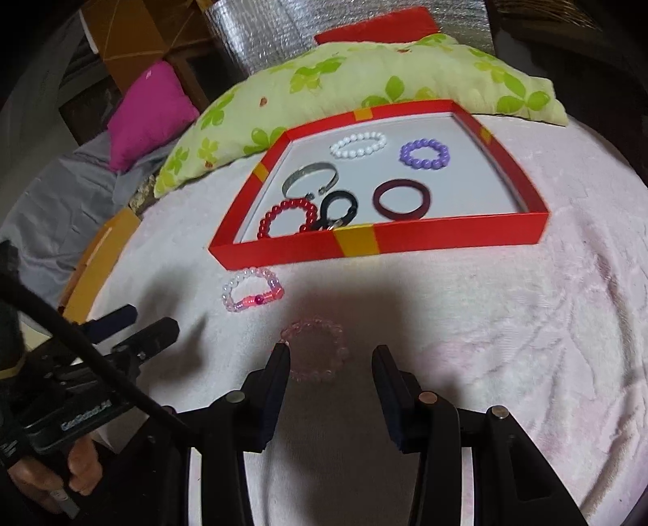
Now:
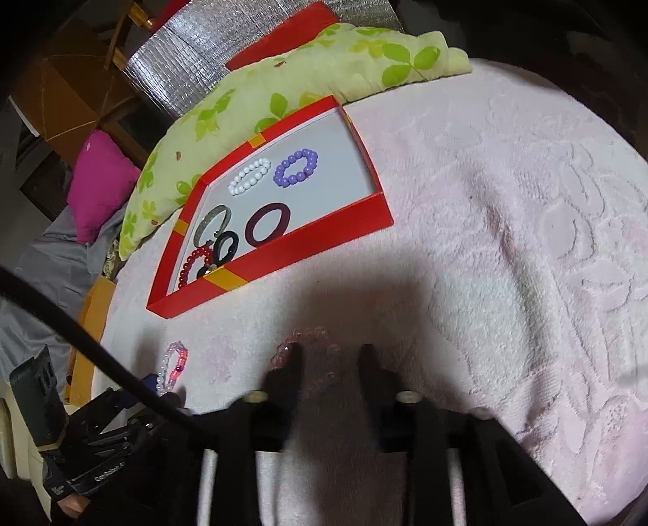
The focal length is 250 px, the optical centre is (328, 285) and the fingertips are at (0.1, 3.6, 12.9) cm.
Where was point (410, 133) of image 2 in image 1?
[531, 164]
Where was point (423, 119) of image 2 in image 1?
[538, 156]
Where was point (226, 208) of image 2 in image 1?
[332, 167]
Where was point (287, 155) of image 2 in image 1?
[413, 139]
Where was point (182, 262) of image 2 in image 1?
[261, 210]
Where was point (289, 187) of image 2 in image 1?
[421, 170]
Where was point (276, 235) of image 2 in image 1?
[420, 213]
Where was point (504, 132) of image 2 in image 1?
[601, 194]
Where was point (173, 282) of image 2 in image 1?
[244, 229]
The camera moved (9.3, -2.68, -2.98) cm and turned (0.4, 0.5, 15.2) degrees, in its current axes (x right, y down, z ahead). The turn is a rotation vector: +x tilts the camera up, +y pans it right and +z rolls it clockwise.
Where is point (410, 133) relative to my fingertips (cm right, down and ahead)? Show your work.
Match in image 1: (531, 164)
Lens distortion: too large to triangulate
Depth by eye ≈ 21.1 cm
Right of the camera ≈ 8.4 cm
Down from the camera ≈ -15.6 cm
Offset = (right, down, depth) − fingertips = (8.4, -15.6, 21.1) − (0.1, 3.6, 12.9) = (8.3, -19.2, 8.2) cm
Between the fingers? no
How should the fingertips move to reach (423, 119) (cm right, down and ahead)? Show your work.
Match in image 1: (538, 156)
Lens distortion: too large to triangulate
Depth by eye ≈ 21.5 cm
Right of the camera ≈ 10.5 cm
Down from the camera ≈ -18.3 cm
Offset = (right, down, depth) − fingertips = (10.5, -18.3, 21.5) − (0.1, 3.6, 12.9) = (10.4, -21.9, 8.6) cm
Between the fingers? no
